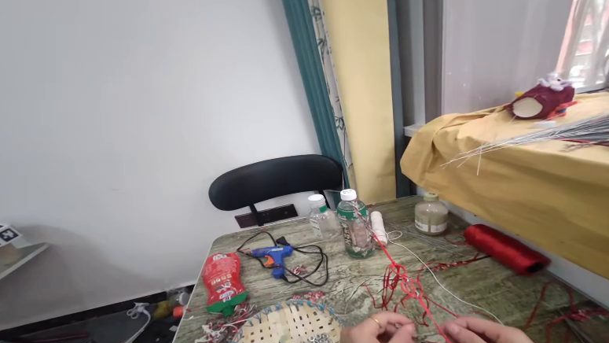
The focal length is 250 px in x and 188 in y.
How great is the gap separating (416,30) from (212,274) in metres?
0.860

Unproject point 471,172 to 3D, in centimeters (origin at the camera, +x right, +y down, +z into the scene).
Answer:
(31.3, 0.3, 45.5)

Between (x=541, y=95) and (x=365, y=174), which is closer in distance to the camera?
(x=541, y=95)

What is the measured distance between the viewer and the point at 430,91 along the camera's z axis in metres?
0.571

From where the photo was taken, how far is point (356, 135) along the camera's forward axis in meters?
0.656

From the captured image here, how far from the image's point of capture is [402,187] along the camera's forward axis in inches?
31.12

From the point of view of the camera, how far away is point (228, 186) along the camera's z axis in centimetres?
83.6

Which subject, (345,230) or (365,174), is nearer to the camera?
(345,230)

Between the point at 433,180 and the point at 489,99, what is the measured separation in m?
0.270

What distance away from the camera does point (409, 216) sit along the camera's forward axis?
68.7 cm

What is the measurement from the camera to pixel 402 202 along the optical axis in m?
0.783

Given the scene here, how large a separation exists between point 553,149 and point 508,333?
1.009ft

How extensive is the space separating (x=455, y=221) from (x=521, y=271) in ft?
0.703

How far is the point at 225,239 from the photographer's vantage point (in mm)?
752

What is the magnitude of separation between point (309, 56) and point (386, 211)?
0.622 metres

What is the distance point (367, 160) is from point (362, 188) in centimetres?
12.8

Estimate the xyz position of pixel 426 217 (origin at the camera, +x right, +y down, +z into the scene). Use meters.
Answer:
(0.284, 0.142, 0.561)

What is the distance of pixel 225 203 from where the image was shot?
85.6 centimetres

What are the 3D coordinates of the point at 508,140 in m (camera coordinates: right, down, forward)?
(0.335, -0.067, 0.398)

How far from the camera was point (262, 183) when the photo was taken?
85.7cm
